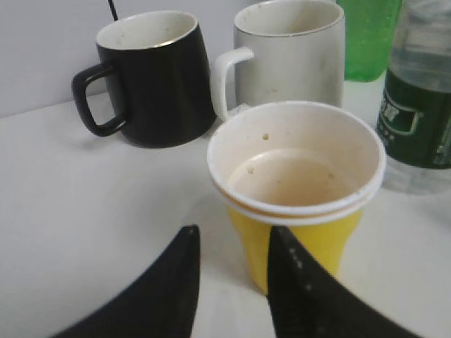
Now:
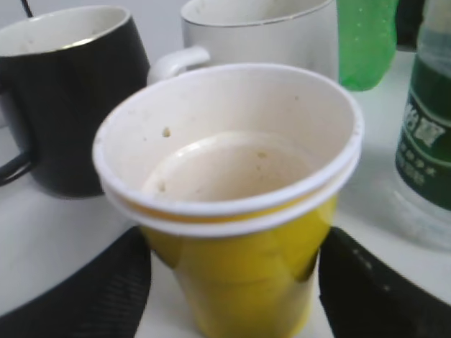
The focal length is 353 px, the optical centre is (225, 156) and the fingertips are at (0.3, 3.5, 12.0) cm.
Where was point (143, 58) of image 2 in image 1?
[204, 53]
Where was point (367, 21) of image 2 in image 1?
[372, 28]
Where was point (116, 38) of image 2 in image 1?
[188, 39]
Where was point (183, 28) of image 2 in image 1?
[234, 33]
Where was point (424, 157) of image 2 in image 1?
[388, 128]
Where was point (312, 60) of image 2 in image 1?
[324, 62]
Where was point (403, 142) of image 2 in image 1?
[379, 120]
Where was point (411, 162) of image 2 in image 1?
[381, 132]
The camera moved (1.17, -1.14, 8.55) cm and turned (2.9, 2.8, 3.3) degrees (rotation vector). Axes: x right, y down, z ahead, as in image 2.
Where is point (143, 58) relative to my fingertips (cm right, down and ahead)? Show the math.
Match in image 1: (204, 53)
Lens distortion: small
Without the rotation = (204, 53) rotated by (-2.9, -2.8, -3.3) degrees = (182, 74)
Disparity in x = 182 - 143 = 39 px
Pixels from centre = 182 - 225 = -43 px
Depth = (focal length · move right - pixels from centre · move ahead) / disparity = (353 · 1.17 - (-43) · 8.55) / 39 = (413.01 - (-367.65)) / 39 = 780.66 / 39 = 20.0 cm
Right of the camera = (x - centre x) · depth / focal length = (143 - 225) · 20.0 / 353 = -4.6 cm
Down from the camera = (y - centre y) · depth / focal length = (58 - 156) · 20.0 / 353 = -5.6 cm
Offset = (right, down, depth) - fingertips = (-4.6, -5.6, 20.0) - (0.3, 3.5, 12.0) = (-4.9, -9.1, 8.0) cm
Between the fingers? no
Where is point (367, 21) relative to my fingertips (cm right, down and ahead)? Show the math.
Match in image 1: (372, 28)
Lens distortion: small
Without the rotation = (372, 28) rotated by (-2.9, -2.8, -3.3) degrees = (343, 43)
Disparity in x = 343 - 367 = -24 px
Pixels from centre = 343 - 225 = 118 px
Depth = (focal length · move right - pixels from centre · move ahead) / disparity = (353 · 1.17 - 118 · 8.55) / (-24) = (413.01 - 1008.9) / (-24) = -595.89 / (-24) = 24.8 cm
Right of the camera = (x - centre x) · depth / focal length = (367 - 225) · 24.8 / 353 = 10.0 cm
Down from the camera = (y - centre y) · depth / focal length = (21 - 156) · 24.8 / 353 = -9.5 cm
Offset = (right, down, depth) - fingertips = (10.0, -9.5, 24.8) - (0.3, 3.5, 12.0) = (9.7, -13.0, 12.8) cm
Between the fingers? no
